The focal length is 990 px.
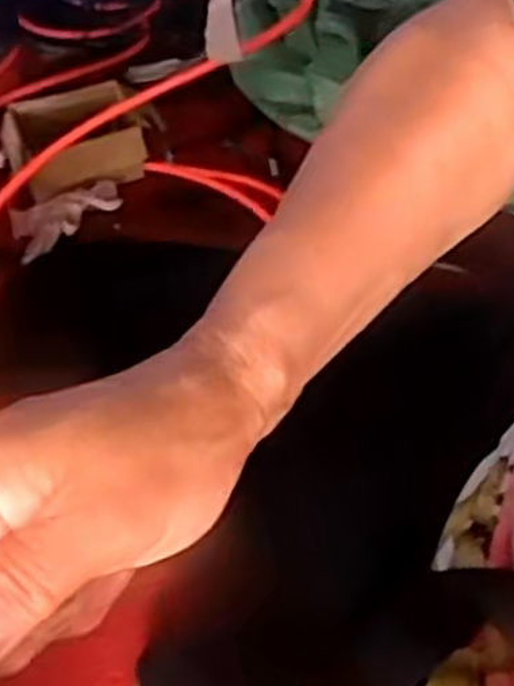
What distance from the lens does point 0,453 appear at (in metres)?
0.26

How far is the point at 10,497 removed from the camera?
0.26 m

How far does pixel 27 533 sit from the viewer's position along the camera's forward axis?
0.26 meters

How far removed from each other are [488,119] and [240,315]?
116 mm

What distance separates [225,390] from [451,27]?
15.8 cm

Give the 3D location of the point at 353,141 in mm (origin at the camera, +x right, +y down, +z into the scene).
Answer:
(33, -69, 333)

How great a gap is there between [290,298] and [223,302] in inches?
0.81

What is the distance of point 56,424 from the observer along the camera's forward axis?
266 mm

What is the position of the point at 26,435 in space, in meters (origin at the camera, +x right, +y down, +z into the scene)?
(-0.059, 0.023, 0.265)

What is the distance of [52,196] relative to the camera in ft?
3.52

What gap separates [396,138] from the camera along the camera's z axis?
329 millimetres

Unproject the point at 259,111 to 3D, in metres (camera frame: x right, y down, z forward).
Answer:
(0.002, -0.281, 1.176)

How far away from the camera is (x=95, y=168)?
3.490 feet

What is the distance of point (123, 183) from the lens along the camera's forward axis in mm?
1097

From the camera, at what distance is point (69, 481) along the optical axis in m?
0.26
